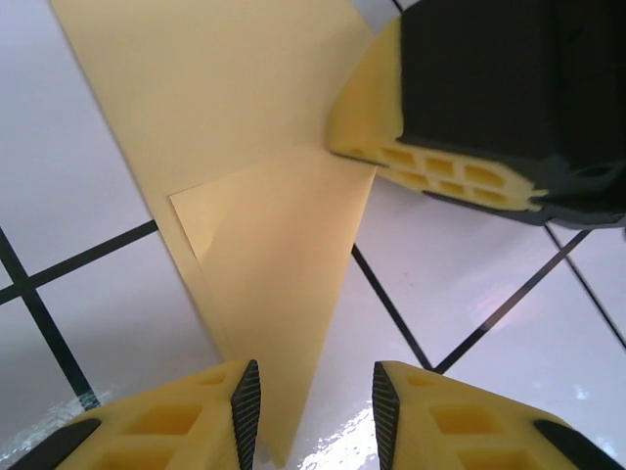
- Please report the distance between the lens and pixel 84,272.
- 119 mm
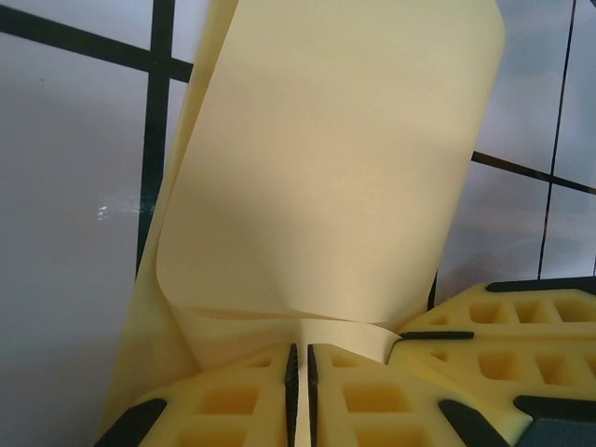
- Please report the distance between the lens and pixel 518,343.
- 100 mm
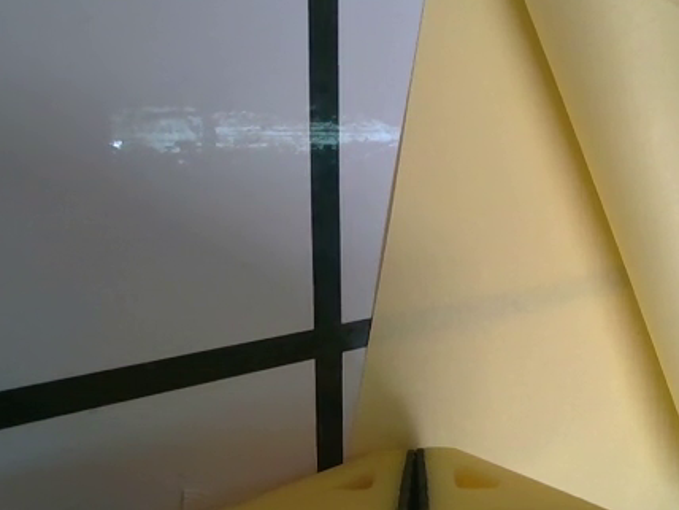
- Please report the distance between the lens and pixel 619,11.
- 83 mm
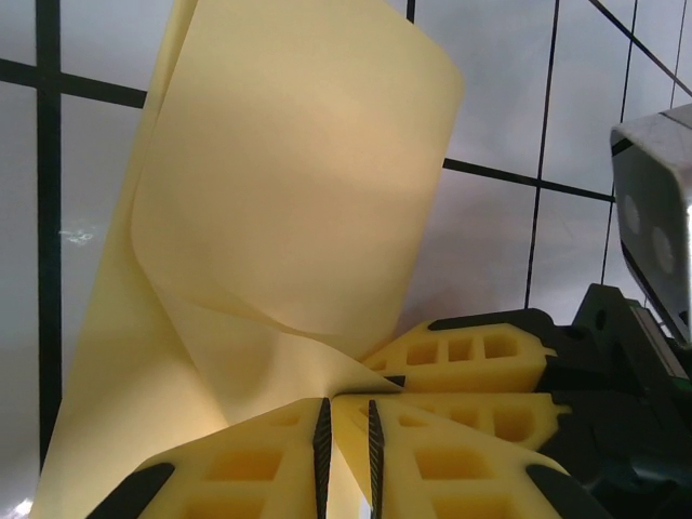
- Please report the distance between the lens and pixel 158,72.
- 95 mm
